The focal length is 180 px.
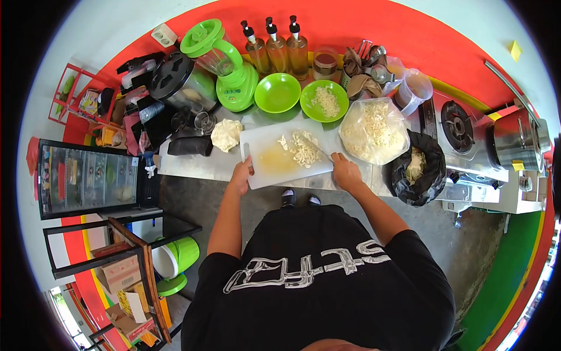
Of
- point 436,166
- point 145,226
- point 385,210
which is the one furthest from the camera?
point 145,226

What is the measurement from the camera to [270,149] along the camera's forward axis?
23.96 inches

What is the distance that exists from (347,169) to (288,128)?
0.252 meters

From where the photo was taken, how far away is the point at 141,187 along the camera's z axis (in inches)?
50.39

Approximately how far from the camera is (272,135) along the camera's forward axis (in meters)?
0.615

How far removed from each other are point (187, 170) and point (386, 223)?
776mm

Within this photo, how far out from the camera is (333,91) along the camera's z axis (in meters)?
0.615

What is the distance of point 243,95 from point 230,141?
18.6cm

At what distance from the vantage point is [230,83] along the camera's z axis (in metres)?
0.581

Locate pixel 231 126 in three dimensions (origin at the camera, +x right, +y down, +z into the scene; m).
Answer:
(-0.226, -0.195, 0.631)

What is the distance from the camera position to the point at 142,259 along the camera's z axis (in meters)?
0.736

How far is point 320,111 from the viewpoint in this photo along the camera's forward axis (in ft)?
2.060

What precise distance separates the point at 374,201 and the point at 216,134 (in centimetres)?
59.1

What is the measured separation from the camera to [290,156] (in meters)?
0.614

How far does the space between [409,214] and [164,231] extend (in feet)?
7.954

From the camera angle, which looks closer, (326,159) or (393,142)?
(393,142)

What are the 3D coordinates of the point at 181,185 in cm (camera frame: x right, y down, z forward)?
(-104.8, 7.5, 147.2)

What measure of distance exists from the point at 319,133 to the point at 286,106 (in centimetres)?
17.9

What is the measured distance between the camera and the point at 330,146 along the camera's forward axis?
0.631m

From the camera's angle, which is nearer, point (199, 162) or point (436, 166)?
point (436, 166)

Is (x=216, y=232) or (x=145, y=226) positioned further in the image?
(x=145, y=226)

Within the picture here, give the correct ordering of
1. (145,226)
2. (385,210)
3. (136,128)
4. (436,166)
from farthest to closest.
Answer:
(145,226) → (136,128) → (436,166) → (385,210)

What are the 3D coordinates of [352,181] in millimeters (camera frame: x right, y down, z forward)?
(183, 12, 521)
